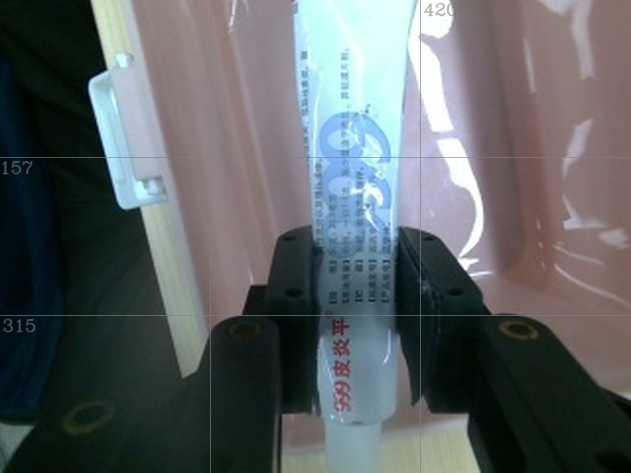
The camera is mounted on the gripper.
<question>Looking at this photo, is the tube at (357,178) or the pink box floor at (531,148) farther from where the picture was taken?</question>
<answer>the pink box floor</answer>
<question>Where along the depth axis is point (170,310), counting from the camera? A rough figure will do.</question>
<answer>approx. 265 millimetres</answer>
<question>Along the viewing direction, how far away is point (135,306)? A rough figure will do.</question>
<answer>approx. 321 millimetres</answer>
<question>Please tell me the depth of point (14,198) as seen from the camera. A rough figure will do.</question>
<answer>approx. 293 millimetres</answer>
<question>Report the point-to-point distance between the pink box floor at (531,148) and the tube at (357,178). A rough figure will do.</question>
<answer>approx. 183 millimetres</answer>
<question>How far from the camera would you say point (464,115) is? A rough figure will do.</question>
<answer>approx. 238 millimetres</answer>
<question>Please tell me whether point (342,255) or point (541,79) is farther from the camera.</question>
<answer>point (541,79)</answer>
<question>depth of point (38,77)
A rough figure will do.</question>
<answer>approx. 310 millimetres</answer>
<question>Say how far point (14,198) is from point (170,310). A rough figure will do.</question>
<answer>approx. 140 millimetres</answer>
